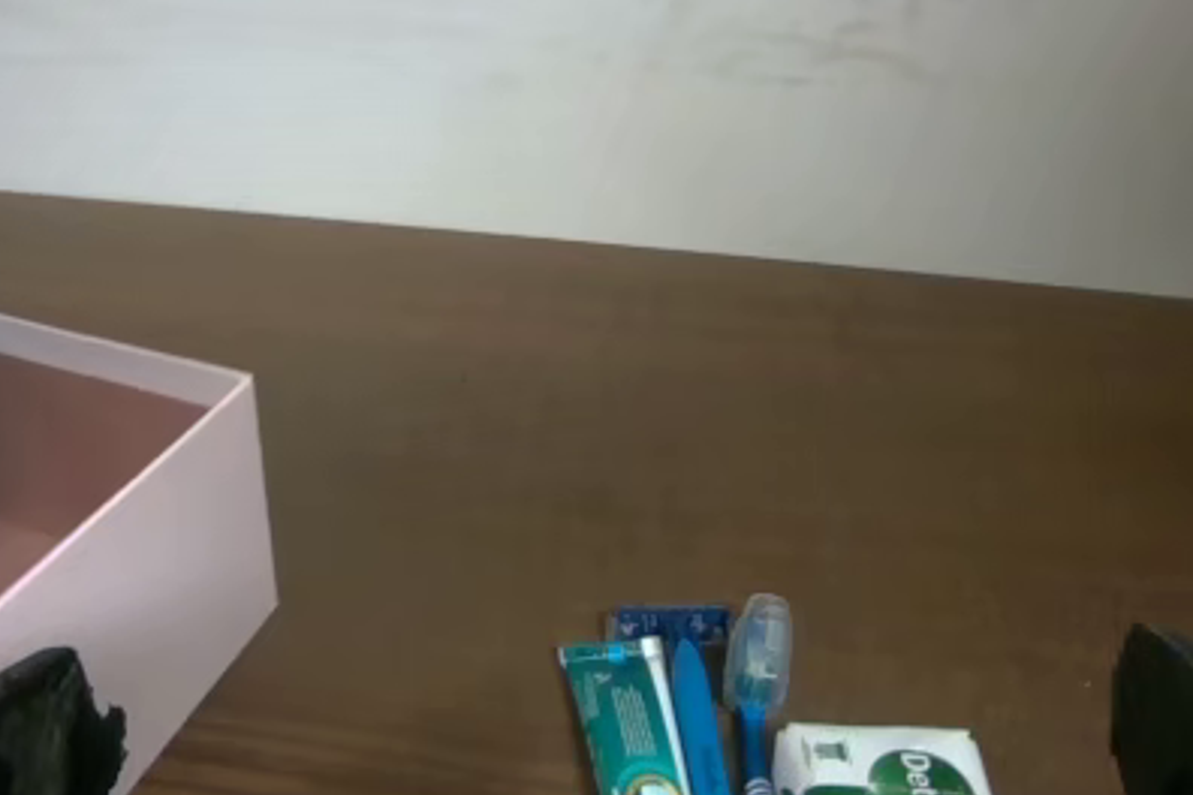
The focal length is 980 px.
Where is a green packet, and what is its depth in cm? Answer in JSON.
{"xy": [616, 673], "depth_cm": 30.5}
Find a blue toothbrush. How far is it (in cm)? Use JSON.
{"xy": [763, 633], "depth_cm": 30.6}
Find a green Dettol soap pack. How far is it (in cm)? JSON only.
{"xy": [884, 784], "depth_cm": 25.1}
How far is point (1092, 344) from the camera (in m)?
0.562
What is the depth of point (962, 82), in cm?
57.7
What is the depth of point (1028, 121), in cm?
58.5
